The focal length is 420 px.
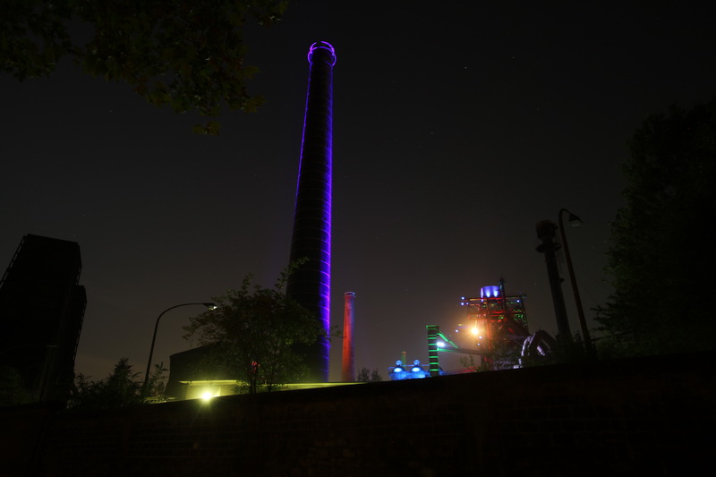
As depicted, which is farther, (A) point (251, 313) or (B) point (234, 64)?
(A) point (251, 313)

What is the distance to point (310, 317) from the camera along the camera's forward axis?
21.7m

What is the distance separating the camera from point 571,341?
1491 centimetres

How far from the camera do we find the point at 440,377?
576 cm

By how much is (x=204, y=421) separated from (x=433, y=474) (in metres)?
4.83

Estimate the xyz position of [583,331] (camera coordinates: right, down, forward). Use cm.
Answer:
(729, 301, 1362)

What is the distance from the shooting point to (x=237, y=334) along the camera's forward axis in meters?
19.6

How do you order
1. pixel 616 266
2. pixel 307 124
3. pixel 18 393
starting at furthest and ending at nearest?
pixel 307 124 → pixel 18 393 → pixel 616 266

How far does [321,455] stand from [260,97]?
547cm

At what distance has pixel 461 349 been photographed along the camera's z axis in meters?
62.5

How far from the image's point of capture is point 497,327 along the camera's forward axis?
55562 mm

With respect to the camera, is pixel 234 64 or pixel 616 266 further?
pixel 616 266

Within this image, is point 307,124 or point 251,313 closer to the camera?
point 251,313

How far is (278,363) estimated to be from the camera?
784 inches

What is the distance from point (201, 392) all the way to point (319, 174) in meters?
24.4

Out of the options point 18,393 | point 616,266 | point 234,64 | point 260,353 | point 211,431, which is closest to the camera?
point 234,64

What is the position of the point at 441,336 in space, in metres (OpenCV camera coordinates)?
(12.61, 14.84, 63.41)

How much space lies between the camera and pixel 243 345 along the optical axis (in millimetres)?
19469

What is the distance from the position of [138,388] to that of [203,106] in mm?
23192

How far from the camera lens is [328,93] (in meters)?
51.3

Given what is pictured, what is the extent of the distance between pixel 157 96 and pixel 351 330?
54.9 metres

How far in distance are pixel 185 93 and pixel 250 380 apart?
49.9 ft

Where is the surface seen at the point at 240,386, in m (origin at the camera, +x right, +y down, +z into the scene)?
(-5.89, 7.39, 21.06)
